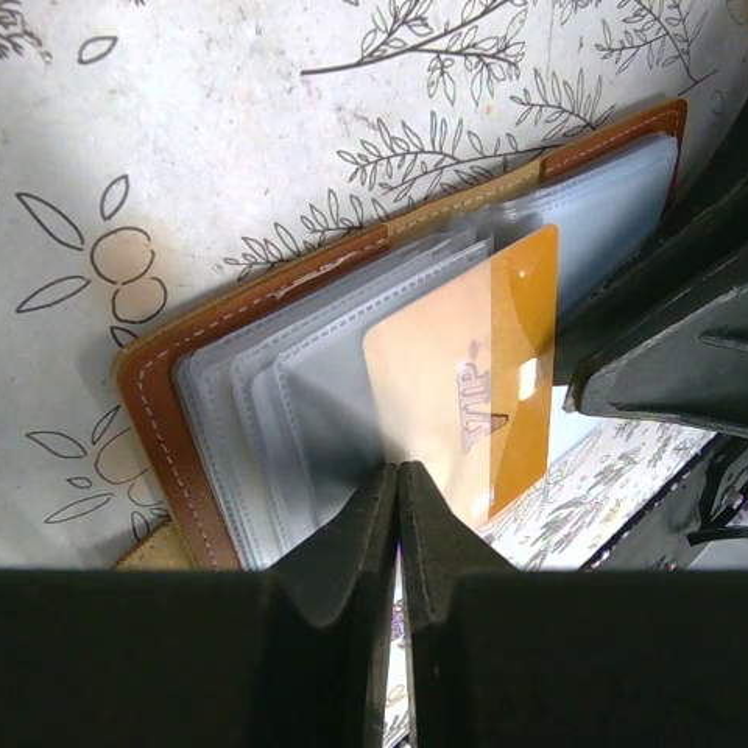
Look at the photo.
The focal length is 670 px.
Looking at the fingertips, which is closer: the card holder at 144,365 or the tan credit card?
the tan credit card
